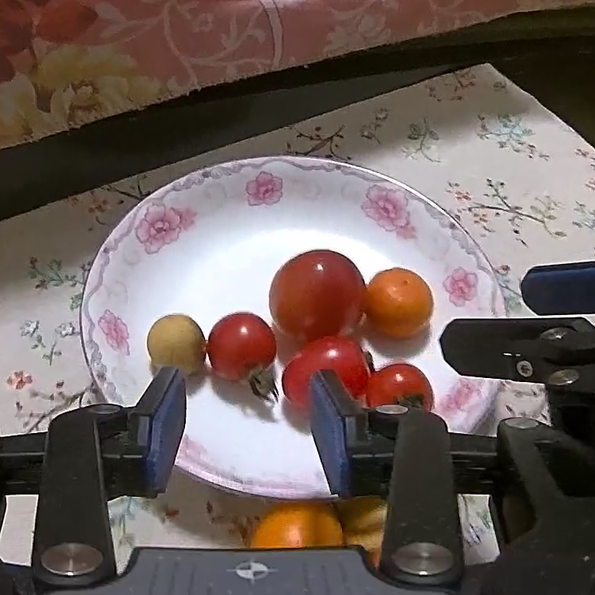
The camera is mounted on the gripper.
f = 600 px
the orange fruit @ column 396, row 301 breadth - 3 cm
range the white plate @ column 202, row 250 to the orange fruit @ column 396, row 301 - 10 cm
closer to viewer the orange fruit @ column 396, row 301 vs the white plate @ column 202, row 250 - the orange fruit
